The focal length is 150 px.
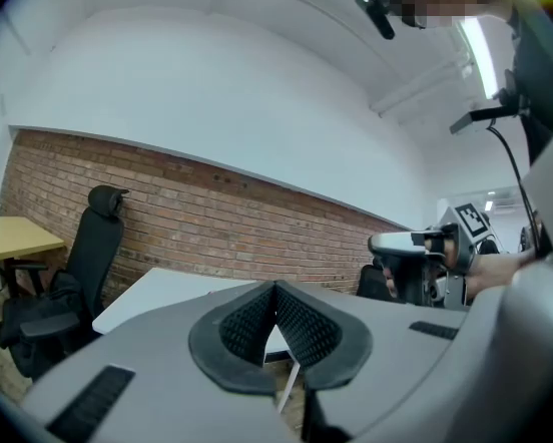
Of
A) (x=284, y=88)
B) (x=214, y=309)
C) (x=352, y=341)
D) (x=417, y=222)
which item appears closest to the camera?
(x=352, y=341)

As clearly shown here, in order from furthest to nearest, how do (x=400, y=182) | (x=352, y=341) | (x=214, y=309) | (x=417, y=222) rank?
(x=417, y=222) > (x=400, y=182) > (x=214, y=309) > (x=352, y=341)

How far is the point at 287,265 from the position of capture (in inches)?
43.99

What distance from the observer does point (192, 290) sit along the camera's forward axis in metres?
0.670

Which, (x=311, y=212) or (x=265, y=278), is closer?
(x=265, y=278)

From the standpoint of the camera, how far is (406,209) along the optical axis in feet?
5.701

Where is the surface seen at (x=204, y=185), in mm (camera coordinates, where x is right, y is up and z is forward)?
(-454, 222, 887)

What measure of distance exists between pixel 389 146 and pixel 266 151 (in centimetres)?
179.4

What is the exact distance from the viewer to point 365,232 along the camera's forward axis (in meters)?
1.511

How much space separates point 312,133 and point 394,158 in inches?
57.07

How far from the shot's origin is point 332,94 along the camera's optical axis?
3.891 ft

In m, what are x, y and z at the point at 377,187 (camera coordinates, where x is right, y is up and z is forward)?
(1.066, 0.345, 1.403)

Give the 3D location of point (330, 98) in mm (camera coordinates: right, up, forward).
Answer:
(528, 1193, 1166)

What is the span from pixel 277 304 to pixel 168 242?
954 millimetres

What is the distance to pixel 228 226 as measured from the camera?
0.951 m

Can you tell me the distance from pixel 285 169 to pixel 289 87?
2.467 ft

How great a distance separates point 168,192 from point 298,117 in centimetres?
105.3

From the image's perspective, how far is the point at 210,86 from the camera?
0.728m

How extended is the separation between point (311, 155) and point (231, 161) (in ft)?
1.907

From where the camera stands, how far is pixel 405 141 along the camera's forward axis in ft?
6.212

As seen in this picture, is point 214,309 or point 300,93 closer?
point 214,309

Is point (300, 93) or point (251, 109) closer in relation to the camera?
point (251, 109)

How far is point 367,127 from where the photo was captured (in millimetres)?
1395
